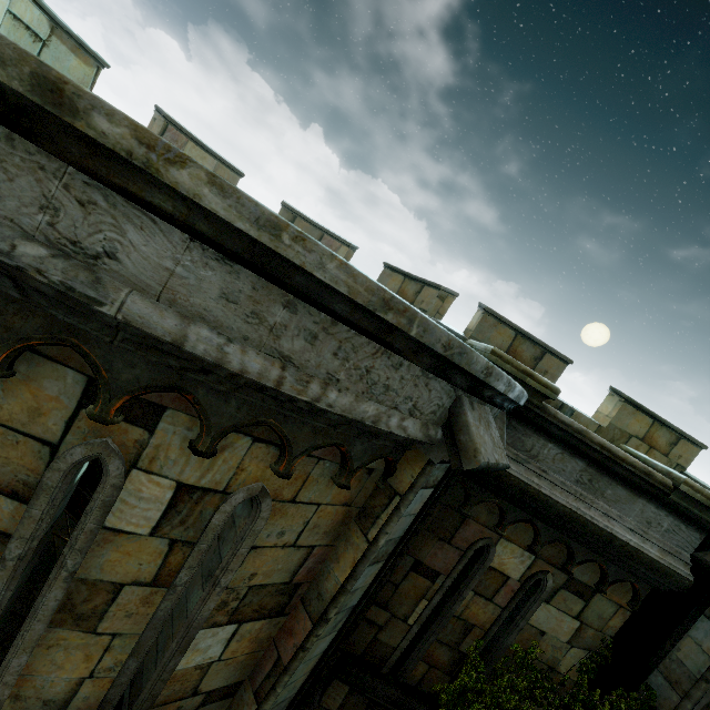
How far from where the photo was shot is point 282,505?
9.04 feet

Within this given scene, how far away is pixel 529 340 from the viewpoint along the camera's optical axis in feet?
26.4

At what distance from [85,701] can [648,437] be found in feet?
34.9

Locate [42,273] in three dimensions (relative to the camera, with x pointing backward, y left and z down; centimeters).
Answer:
(-160, 141, -37)

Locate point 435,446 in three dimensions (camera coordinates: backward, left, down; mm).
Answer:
(-3012, -682, 776)

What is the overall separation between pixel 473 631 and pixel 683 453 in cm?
719

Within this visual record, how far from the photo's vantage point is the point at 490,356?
4066 mm

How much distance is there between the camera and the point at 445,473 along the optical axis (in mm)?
3410

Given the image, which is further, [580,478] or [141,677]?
[580,478]

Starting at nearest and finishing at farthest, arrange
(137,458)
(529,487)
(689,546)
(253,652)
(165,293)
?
(165,293)
(137,458)
(253,652)
(529,487)
(689,546)

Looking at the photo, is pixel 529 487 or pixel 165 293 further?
pixel 529 487

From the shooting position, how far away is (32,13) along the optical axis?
550 centimetres

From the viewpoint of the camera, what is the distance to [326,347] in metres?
2.11

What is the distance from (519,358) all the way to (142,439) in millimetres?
7806

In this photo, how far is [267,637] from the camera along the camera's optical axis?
3441mm

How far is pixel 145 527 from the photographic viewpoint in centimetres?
236

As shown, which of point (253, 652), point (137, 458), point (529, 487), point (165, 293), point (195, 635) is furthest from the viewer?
point (529, 487)

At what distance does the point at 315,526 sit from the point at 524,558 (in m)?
3.52

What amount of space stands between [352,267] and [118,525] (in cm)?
222

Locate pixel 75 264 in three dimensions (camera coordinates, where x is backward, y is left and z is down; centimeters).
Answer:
(-163, 128, -42)

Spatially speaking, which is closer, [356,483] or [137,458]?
[137,458]

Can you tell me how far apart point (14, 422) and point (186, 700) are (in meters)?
3.00

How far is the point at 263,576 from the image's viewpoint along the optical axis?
3.01 m
